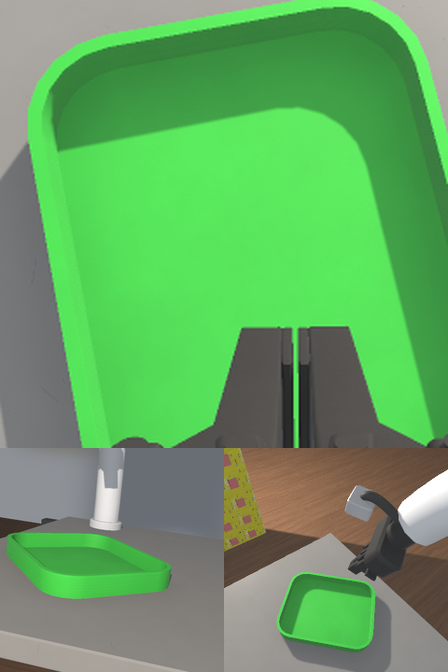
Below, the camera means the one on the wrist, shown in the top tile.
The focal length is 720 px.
- viewer distance to the tray at pixel (261, 225): 38.7 centimetres.
- pixel (369, 275) → the tray at pixel (261, 225) length: 6.4 centimetres.
- depth at pixel (369, 275): 37.9 centimetres.
- viewer distance to pixel (139, 409): 37.2 centimetres.
- depth to pixel (98, 219): 39.2 centimetres.
- pixel (290, 287) depth from viewpoint: 38.0 centimetres.
